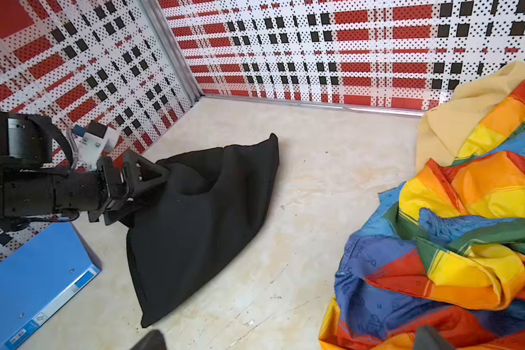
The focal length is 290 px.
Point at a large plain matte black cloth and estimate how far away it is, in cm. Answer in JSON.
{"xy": [201, 217], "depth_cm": 43.4}
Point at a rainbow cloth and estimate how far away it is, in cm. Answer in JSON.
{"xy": [483, 254], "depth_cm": 25.6}
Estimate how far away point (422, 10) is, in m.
0.504
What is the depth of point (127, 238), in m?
0.498
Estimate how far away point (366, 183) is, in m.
0.498
